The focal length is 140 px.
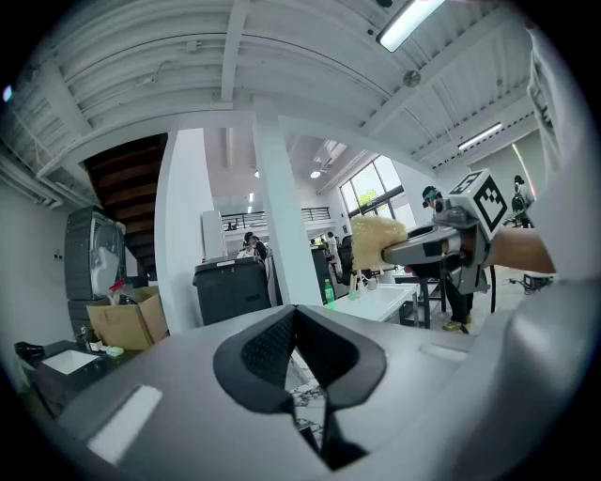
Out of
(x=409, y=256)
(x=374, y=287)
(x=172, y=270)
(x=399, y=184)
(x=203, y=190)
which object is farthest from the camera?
(x=399, y=184)

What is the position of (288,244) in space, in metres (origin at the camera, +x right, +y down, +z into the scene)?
(-0.060, 0.034, 0.882)

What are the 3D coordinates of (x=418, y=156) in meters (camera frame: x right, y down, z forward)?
(3.003, -2.080, 2.606)

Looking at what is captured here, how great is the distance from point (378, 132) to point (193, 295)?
349.4 cm

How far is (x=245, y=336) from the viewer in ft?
0.206

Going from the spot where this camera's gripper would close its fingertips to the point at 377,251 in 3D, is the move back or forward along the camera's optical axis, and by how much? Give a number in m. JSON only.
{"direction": "forward", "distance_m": 0.083}

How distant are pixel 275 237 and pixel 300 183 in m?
6.525

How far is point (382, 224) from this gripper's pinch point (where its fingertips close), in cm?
15.7

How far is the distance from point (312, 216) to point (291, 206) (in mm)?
6379

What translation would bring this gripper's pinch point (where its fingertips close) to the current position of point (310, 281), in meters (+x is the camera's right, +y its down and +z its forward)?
(0.069, 0.215, 0.770)

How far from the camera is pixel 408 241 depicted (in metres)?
0.173

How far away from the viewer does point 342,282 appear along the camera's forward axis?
7.072 ft

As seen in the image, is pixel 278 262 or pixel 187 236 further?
pixel 187 236

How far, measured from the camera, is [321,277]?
1.528 meters

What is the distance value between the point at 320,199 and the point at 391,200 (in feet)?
11.397

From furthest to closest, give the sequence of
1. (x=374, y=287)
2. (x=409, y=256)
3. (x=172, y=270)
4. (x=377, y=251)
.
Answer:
1. (x=374, y=287)
2. (x=172, y=270)
3. (x=377, y=251)
4. (x=409, y=256)

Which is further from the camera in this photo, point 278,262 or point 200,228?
point 200,228

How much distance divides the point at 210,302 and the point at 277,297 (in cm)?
67.9

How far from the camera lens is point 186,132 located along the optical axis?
116.8 cm

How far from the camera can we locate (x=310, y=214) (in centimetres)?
718.7

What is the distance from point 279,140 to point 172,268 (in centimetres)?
131.3

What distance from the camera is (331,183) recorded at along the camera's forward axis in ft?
22.579

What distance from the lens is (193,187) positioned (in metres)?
1.654

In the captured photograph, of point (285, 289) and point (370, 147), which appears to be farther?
point (370, 147)

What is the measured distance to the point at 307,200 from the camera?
7.016 m

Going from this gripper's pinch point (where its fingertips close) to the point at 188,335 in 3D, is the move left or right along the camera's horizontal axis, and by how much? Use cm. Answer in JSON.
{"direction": "left", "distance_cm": 6.7}

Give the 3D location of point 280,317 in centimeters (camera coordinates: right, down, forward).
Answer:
(-1.2, 5.2, 8.8)
